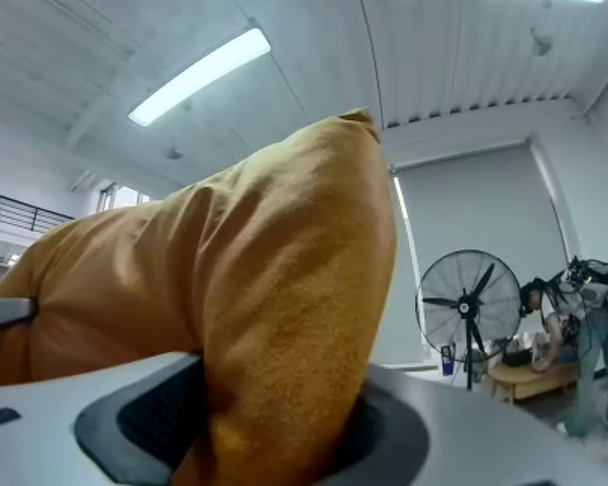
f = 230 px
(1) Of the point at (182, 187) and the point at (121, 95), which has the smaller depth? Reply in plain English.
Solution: I'd say the point at (121, 95).
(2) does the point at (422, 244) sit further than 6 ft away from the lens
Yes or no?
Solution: Yes
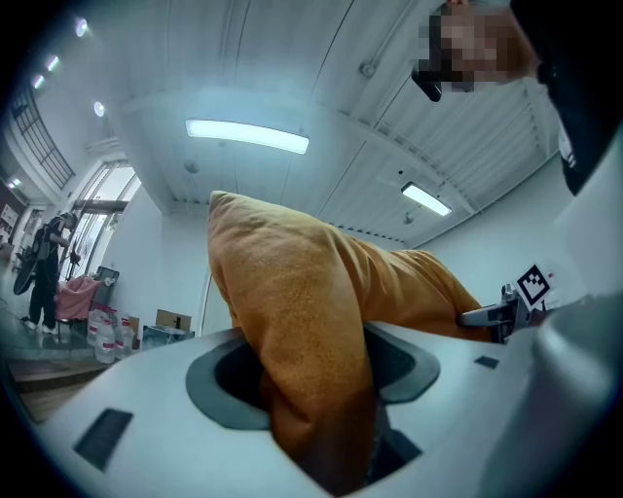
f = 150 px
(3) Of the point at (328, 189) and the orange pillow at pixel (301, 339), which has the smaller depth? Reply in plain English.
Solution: I'd say the orange pillow at pixel (301, 339).
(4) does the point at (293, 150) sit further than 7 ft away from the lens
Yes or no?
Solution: No
